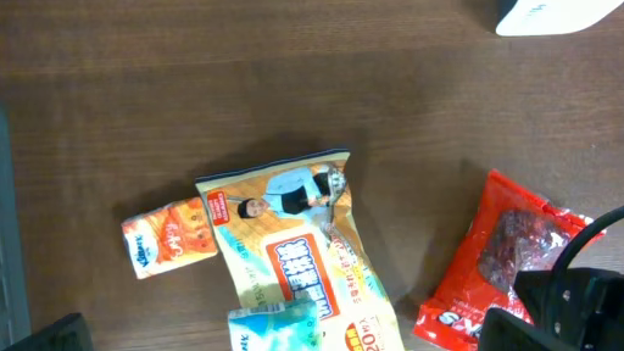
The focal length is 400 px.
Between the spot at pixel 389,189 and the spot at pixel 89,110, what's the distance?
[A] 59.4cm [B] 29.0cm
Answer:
B
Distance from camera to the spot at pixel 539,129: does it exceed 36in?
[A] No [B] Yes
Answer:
A
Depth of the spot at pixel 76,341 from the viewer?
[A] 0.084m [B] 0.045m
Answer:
A
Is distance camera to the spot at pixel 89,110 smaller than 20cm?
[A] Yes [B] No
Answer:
B
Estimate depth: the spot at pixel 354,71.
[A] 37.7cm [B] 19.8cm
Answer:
A
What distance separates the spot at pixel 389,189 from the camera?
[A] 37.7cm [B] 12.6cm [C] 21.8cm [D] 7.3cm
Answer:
A
